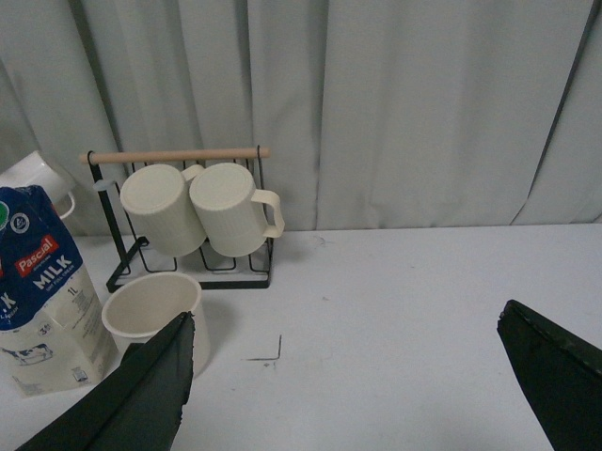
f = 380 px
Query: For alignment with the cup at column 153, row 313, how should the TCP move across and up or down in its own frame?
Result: Left by 17.4 cm, then down by 22.0 cm
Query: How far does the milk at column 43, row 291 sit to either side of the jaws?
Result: Left by 23.0 cm
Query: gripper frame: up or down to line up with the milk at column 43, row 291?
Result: Down
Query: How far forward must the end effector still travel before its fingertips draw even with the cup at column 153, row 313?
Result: 23.8 cm
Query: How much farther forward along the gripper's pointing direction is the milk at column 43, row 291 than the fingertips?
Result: 17.3 cm
